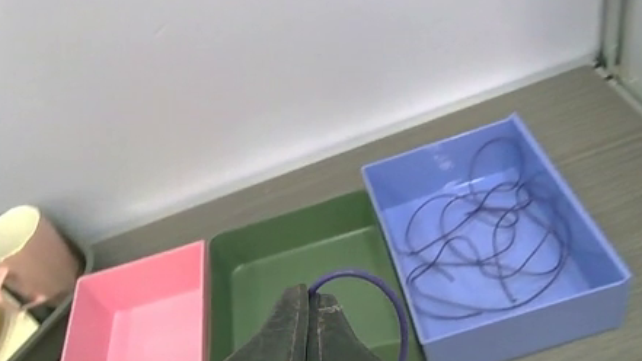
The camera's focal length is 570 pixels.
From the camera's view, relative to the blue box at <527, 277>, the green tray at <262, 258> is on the left.
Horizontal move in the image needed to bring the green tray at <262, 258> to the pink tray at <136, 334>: left.
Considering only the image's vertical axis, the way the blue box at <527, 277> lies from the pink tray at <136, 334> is up.
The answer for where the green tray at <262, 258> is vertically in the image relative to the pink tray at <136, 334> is up.
